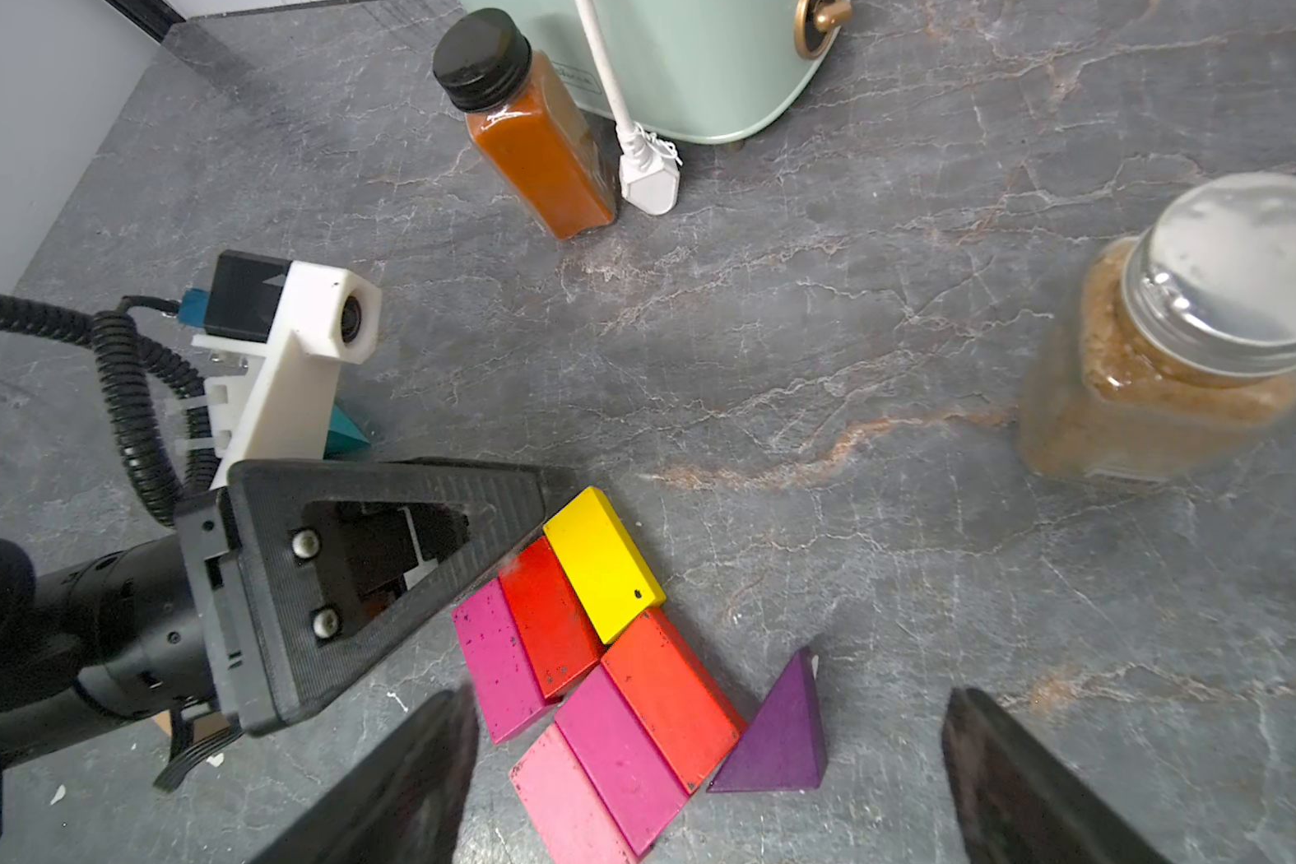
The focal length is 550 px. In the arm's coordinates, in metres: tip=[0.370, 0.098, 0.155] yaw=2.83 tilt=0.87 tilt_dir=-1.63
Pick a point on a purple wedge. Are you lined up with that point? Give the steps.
Purple wedge: at (779, 731)
Going straight down, the gripper lands at: (808, 674)
Error right in the picture: about -0.011 m
Error up in the picture: about -0.017 m
Picture right, in the arm's axes = (cos(yaw), sin(yaw)) = (cos(2.83), sin(2.83)) = (-0.952, 0.307)
Picture up, in the arm's axes = (-sin(yaw), cos(yaw)) = (-0.307, -0.952)
Move = error right * picture right + error up * picture up = -0.011 * (-0.952, 0.307) + (-0.017) * (-0.307, -0.952) = (0.016, 0.013) m
Goal = tip + move = (0.370, 0.098) + (0.016, 0.013) = (0.386, 0.111) m
Distance to move = sqrt(0.016^2 + 0.013^2) = 0.021 m
Lined up (within 0.02 m)? 0.021 >= 0.02, so no
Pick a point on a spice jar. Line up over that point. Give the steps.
Spice jar: at (1176, 338)
Going straight down, the gripper lands at: (808, 674)
Error right in the picture: about 0.099 m
Error up in the picture: about 0.073 m
Picture right, in the arm's axes = (cos(yaw), sin(yaw)) = (cos(2.83), sin(2.83)) = (-0.952, 0.307)
Picture up, in the arm's axes = (-sin(yaw), cos(yaw)) = (-0.307, -0.952)
Move = error right * picture right + error up * picture up = 0.099 * (-0.952, 0.307) + 0.073 * (-0.307, -0.952) = (-0.117, -0.039) m
Goal = tip + move = (0.370, 0.098) + (-0.117, -0.039) = (0.253, 0.059) m
Distance to move = sqrt((-0.117)^2 + (-0.039)^2) = 0.123 m
Lined up already (within 0.02 m)? 0.123 >= 0.02, so no
